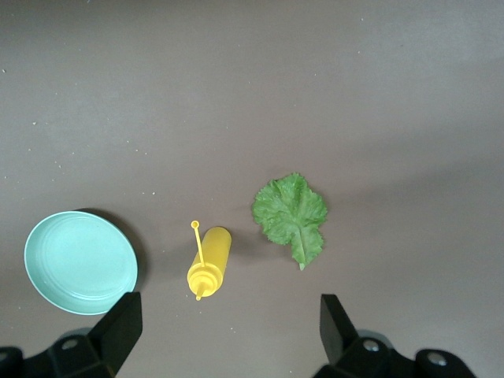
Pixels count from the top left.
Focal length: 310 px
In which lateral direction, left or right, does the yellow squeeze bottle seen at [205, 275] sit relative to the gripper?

left

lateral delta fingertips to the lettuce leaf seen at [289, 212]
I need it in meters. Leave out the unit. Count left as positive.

-0.073

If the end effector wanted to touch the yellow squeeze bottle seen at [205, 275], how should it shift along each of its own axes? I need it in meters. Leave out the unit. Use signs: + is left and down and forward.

[0.049, 0.075, 0.220]

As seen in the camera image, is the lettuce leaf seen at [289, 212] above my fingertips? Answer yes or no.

Yes.

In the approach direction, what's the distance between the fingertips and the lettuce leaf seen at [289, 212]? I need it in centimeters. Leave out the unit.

34.8

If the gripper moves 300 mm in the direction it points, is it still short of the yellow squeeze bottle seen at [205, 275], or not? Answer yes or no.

No.

